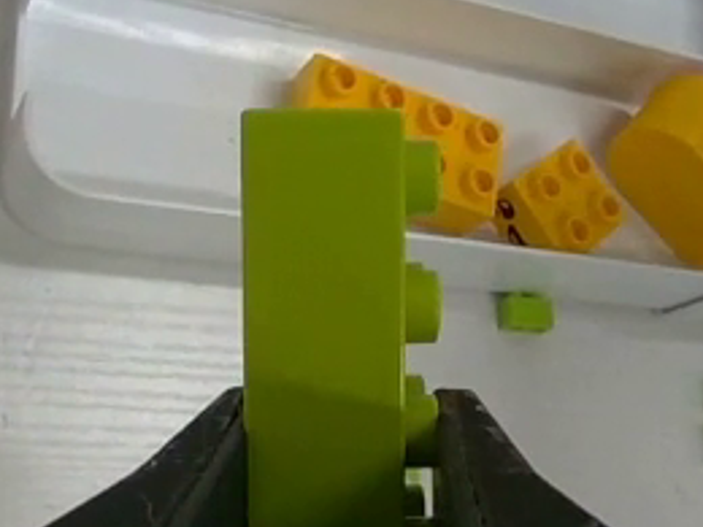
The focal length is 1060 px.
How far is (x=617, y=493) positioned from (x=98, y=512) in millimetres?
262

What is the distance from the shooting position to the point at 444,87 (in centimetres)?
34.3

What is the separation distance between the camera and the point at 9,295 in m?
0.268

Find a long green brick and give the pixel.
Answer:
(325, 255)

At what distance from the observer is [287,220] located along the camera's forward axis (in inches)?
4.92

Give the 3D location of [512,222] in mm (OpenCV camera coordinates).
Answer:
(50, -13, 329)

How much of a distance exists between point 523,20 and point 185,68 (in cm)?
10.5

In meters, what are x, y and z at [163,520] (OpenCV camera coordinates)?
(-0.017, 0.023, 0.096)

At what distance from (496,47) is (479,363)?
10.2 centimetres

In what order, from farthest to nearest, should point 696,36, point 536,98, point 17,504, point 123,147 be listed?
point 696,36 > point 536,98 > point 123,147 > point 17,504

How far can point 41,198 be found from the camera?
0.252m

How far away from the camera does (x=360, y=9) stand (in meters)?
0.318

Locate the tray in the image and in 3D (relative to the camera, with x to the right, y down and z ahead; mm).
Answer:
[36,160], at (-70, -23, 241)

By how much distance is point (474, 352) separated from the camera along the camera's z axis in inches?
12.73

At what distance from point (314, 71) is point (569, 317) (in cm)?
11.7

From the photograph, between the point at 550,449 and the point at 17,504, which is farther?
the point at 550,449

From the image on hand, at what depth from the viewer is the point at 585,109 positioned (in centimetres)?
36.8

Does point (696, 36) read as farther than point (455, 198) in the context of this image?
Yes

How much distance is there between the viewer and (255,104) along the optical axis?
311 millimetres
